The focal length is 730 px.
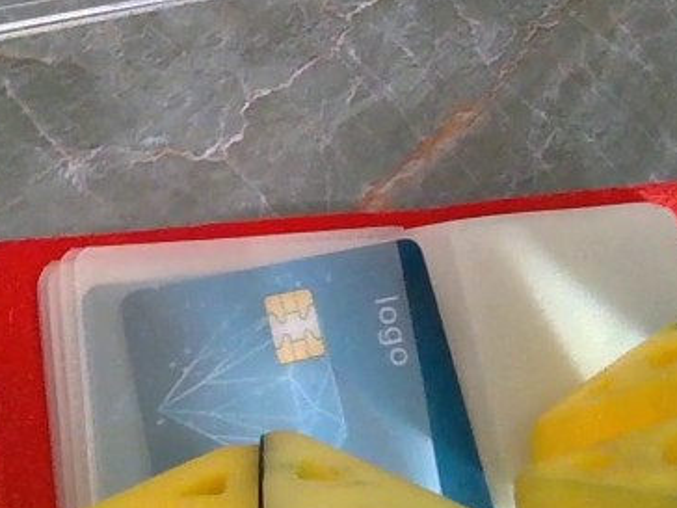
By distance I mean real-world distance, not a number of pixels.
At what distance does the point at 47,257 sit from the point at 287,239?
3.9cm

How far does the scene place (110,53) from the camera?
127mm

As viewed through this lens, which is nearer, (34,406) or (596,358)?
(34,406)

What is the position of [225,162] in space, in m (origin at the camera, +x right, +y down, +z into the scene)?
(-0.021, -0.017, 0.133)

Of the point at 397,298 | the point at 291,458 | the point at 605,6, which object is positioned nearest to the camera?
the point at 291,458

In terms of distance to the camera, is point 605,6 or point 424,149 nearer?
point 424,149

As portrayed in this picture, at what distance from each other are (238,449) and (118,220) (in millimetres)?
51

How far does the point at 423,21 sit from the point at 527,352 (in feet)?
0.25

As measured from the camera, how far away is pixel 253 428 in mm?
112

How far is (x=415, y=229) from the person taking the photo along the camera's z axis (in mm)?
135

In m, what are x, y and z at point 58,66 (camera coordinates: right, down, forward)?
(-0.049, -0.033, 0.122)

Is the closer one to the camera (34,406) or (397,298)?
(34,406)

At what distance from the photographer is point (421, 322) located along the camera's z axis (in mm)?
128

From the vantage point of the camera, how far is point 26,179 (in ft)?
0.38

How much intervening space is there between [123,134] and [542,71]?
0.339 ft

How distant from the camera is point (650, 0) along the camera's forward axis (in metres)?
0.20

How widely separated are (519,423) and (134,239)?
7.3 cm

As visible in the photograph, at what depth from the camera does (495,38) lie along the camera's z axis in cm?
17.2

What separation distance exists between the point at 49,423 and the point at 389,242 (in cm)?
6.2

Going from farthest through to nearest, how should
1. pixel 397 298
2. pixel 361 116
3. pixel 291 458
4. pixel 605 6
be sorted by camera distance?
pixel 605 6, pixel 361 116, pixel 397 298, pixel 291 458

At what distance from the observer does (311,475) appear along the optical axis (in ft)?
0.27

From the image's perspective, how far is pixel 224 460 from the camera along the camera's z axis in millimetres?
84

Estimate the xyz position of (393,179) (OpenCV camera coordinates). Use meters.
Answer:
(0.011, -0.015, 0.150)
